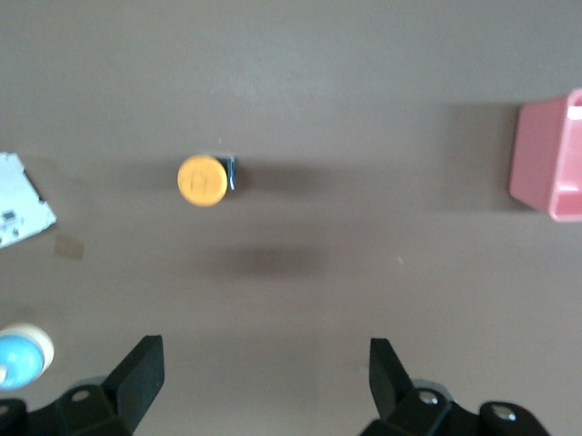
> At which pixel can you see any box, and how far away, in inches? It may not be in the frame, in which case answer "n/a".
(x=550, y=163), 11.9 inches
